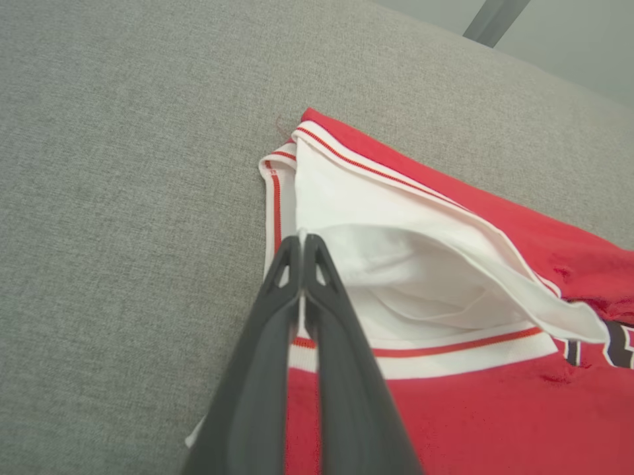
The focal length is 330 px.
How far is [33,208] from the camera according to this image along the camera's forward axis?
0.140 m

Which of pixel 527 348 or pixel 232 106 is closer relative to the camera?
pixel 527 348

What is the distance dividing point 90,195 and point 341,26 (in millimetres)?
252

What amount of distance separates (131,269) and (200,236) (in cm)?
3.5

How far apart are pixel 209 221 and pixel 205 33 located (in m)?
0.158

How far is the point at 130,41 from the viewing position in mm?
201

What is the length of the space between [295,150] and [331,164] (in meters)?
0.023

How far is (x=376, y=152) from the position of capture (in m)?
0.205

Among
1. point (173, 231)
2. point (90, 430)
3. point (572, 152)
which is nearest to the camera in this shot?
point (90, 430)

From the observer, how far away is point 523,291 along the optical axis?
0.161 m

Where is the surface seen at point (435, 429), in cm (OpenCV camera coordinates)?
(5.3, 8.7, 14.9)

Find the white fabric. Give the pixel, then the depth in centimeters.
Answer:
[399, 264], 15.6 centimeters

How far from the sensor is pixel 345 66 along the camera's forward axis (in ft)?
0.822

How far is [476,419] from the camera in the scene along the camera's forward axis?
0.156m

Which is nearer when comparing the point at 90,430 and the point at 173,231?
the point at 90,430

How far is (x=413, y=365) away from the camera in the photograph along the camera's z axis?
159 millimetres

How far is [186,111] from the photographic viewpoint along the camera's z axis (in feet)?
0.613

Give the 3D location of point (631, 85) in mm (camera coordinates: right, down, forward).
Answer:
(661, -319, 676)
